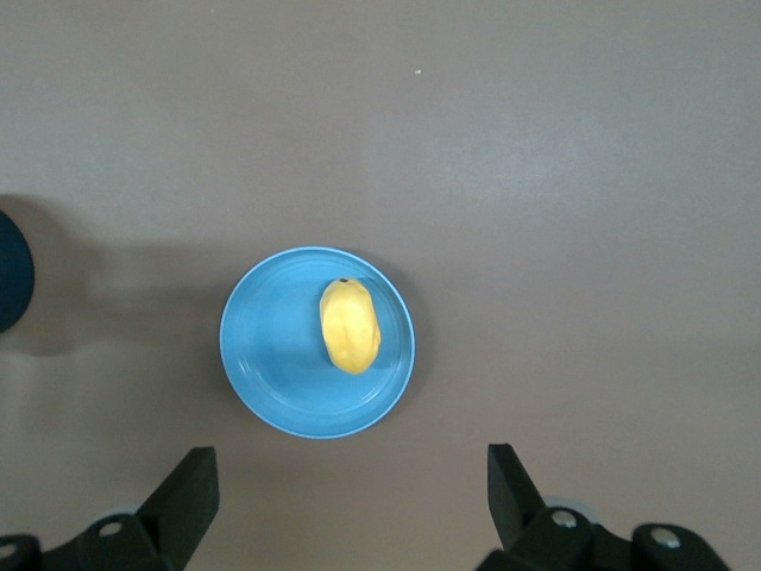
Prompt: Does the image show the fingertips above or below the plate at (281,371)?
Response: below

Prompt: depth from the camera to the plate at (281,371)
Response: 48.8cm

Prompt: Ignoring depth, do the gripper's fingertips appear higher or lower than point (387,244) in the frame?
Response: lower

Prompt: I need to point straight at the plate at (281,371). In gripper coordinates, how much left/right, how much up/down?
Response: 9.4cm left; 6.7cm down

